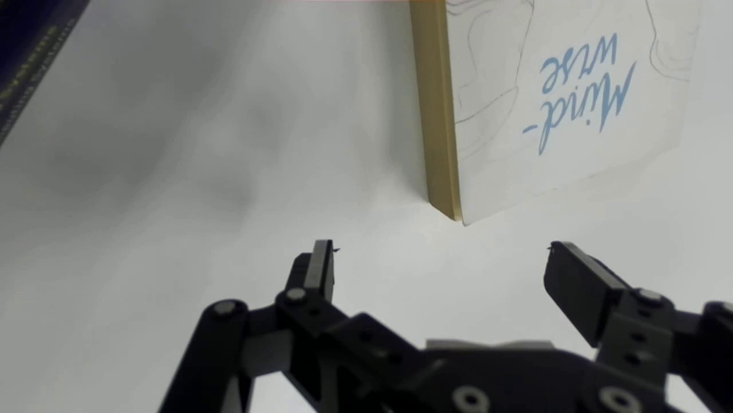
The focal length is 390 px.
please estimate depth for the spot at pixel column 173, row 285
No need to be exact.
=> around 18 centimetres
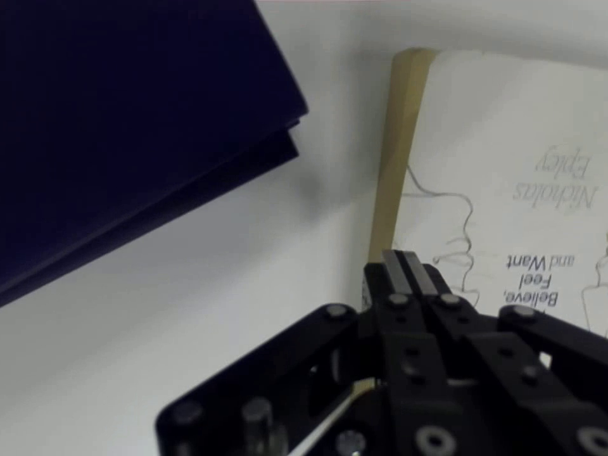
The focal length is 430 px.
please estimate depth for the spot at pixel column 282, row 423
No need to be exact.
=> around 10 centimetres
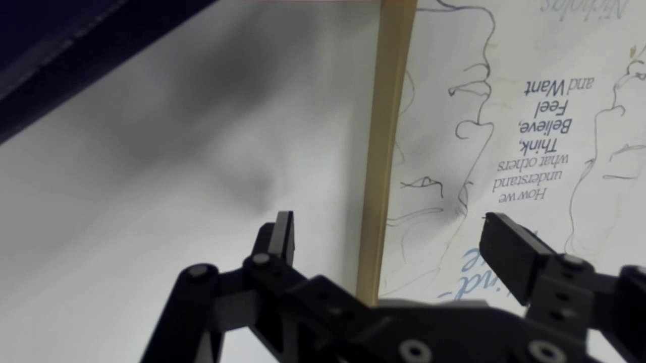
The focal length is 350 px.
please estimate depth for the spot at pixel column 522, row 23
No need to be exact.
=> around 15 centimetres
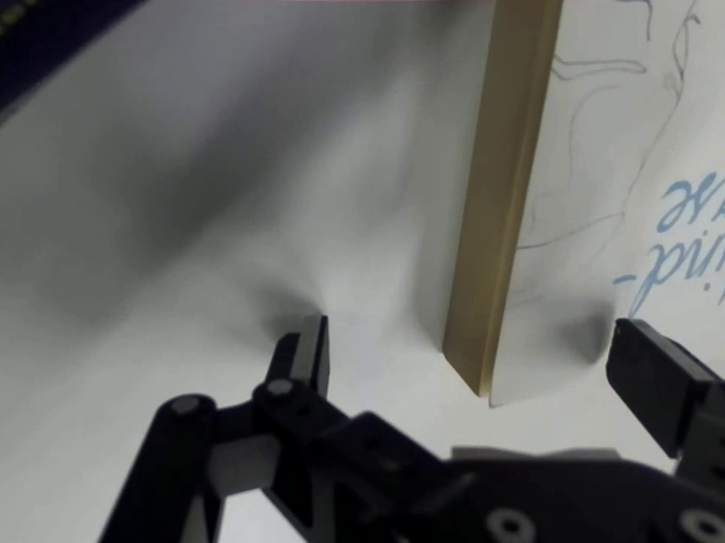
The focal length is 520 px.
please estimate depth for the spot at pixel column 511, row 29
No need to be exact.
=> around 13 centimetres
